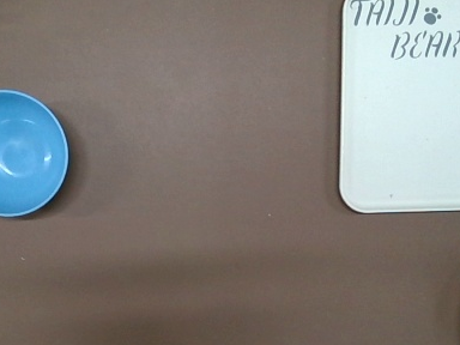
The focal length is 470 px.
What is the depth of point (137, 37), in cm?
53.1
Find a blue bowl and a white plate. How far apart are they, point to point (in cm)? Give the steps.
Blue bowl: at (5, 145), depth: about 53.1 cm
White plate: at (447, 76), depth: about 54.1 cm
Gap across the image: about 52.2 cm
Depth gap = 54.1 - 53.1 = 1.0 cm
Straight-line distance = sqrt(gap across the image^2 + depth gap^2) = sqrt(52.2^2 + 1.0^2) = 52.2 cm
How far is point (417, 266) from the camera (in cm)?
56.7
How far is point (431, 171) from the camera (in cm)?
55.3
